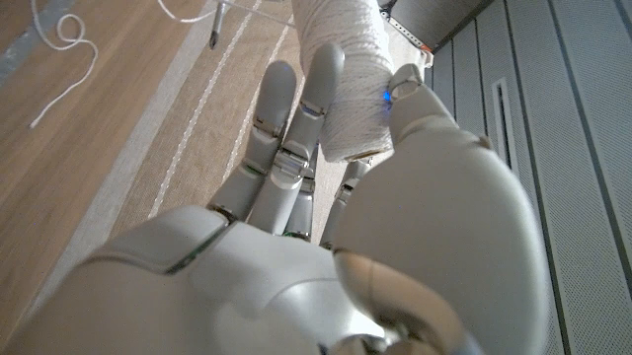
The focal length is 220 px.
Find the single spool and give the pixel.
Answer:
(341, 69)

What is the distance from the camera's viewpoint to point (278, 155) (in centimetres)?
10.3

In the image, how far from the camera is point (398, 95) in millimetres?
101

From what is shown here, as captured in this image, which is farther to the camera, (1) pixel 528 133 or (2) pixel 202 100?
(1) pixel 528 133

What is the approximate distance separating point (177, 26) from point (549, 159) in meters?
1.496

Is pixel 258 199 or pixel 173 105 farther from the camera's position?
pixel 173 105

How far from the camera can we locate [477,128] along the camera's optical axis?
50.17 inches

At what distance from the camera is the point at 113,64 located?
1.127ft

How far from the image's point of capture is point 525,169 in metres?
1.058

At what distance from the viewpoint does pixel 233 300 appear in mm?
56

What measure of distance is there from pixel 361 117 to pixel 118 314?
0.365 ft

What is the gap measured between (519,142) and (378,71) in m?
1.436

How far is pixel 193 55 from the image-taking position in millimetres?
556

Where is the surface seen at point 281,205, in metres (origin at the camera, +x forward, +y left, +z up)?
(0.101, 0.014, -0.010)

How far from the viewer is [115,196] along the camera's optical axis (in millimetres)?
416

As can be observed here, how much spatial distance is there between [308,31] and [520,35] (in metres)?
1.837

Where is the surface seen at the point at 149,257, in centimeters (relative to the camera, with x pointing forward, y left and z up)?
(5.6, 4.2, -1.8)

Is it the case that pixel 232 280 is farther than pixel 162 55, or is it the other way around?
pixel 162 55
